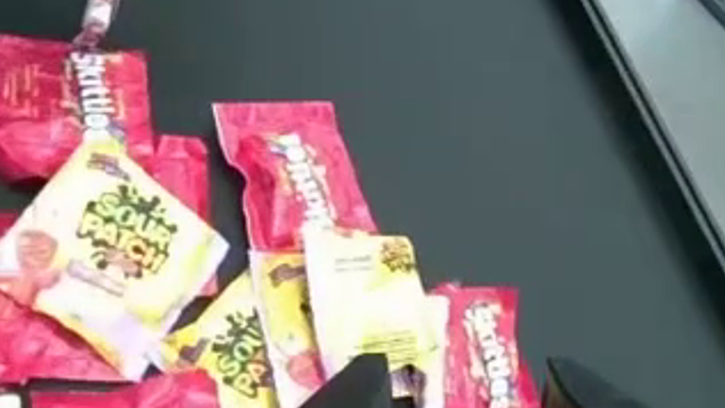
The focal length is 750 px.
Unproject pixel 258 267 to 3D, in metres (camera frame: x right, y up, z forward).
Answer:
(-0.049, -0.030, 0.356)

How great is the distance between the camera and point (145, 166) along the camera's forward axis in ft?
1.175

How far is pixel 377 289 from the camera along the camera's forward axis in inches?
14.17

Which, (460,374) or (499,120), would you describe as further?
(499,120)

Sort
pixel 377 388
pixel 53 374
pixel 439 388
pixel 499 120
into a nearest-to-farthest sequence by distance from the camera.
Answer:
pixel 377 388 < pixel 53 374 < pixel 439 388 < pixel 499 120

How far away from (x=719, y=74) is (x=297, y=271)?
2172mm

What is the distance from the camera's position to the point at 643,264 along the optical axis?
0.478 metres

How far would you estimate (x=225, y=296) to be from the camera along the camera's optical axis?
0.343 meters

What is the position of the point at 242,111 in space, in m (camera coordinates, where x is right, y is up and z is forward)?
(-0.062, 0.047, 0.393)

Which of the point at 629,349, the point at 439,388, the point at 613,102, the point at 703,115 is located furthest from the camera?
the point at 703,115

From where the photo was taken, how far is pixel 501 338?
1.287 ft

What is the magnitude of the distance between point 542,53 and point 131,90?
0.954 feet

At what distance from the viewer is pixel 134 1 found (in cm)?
40.7

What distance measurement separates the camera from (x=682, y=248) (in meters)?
0.501

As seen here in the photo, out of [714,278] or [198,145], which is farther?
[714,278]

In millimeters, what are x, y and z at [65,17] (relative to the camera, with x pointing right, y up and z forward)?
(-147, 92, 386)

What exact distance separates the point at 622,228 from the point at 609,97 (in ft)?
0.354

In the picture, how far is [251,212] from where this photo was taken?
373 millimetres

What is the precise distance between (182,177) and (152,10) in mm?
103

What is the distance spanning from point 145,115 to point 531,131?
24.6cm

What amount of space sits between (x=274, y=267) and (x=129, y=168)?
0.079m

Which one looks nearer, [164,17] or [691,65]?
[164,17]

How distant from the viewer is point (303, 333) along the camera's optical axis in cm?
34.5
